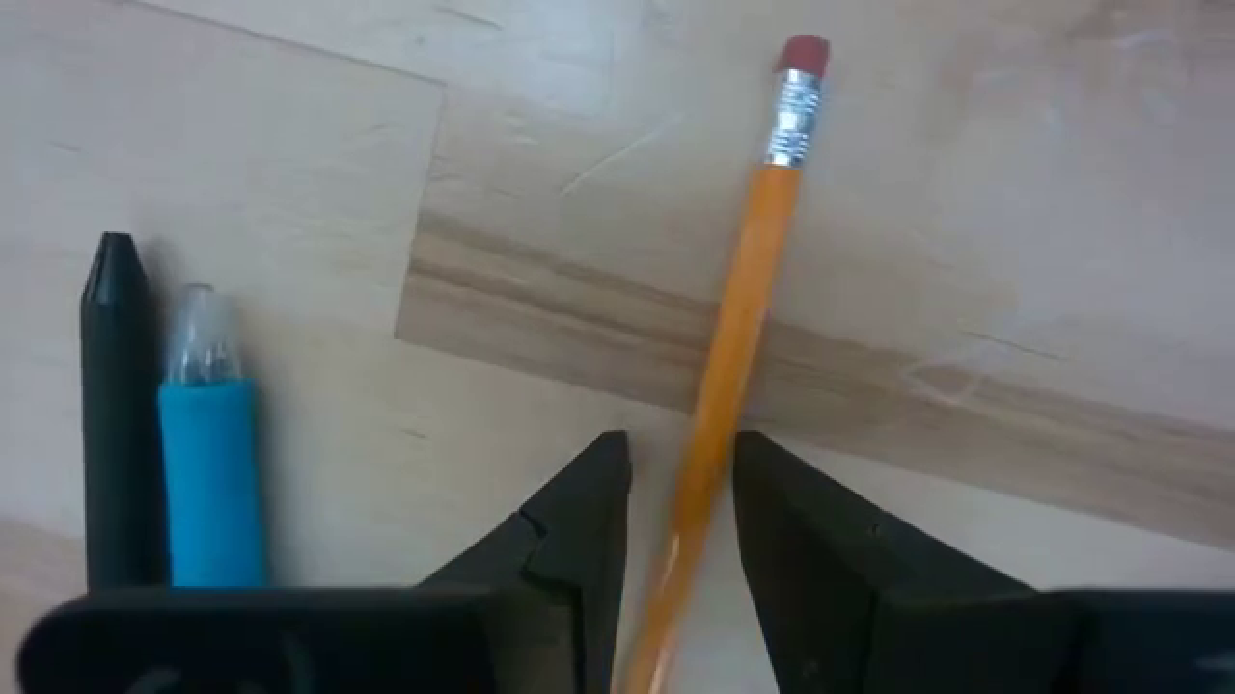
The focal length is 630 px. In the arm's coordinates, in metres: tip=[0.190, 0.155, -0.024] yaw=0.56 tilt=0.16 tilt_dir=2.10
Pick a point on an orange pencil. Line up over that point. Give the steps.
Orange pencil: pixel (803, 58)
Spot straight below the gripper: (681, 458)
Offset right in the picture ≈ 0.017 m
Offset up in the picture ≈ 0.064 m
Picture right, in the arm's axes = (cos(yaw), sin(yaw)) = (cos(0.56), sin(0.56)) = (0.847, 0.531)
Picture up, in the arm's axes = (-sin(yaw), cos(yaw)) = (-0.531, 0.847)
Move = offset right × picture right + offset up × picture up = 0.017 × (0.847, 0.531) + 0.064 × (-0.531, 0.847) = (-0.020, 0.063) m
New position = tip + move = (0.190, 0.155) + (-0.020, 0.063) = (0.170, 0.218) m
Distance to move = √((-0.020)² + 0.063²) = 0.066 m
Lined up to begin with (within 0.02 m)? 0.066 ≥ 0.02, so no
